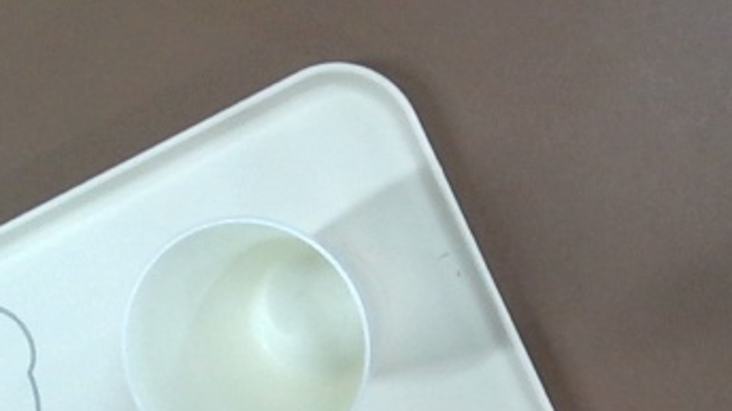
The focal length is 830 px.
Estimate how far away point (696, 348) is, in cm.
31.6
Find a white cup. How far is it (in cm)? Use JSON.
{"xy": [247, 326], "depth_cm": 33.0}
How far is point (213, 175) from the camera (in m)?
0.327
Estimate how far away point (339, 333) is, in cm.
32.6
